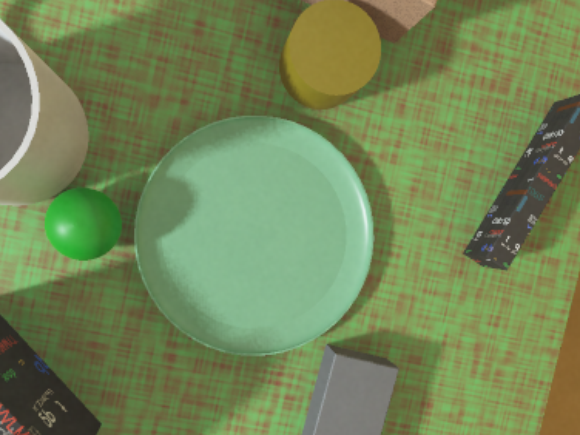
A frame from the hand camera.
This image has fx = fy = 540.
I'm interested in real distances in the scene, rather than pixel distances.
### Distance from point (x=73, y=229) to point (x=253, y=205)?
About 11.2 cm

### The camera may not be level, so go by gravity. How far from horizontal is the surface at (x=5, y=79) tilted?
About 0 degrees

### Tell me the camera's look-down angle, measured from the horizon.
About 81 degrees

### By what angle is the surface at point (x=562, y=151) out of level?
About 1 degree

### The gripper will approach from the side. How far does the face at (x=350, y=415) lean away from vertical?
About 90 degrees

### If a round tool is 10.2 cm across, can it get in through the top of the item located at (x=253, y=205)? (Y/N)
Y

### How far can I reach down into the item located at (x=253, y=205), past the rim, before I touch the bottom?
About 0.9 cm

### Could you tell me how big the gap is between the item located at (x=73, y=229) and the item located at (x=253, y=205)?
About 0.8 cm

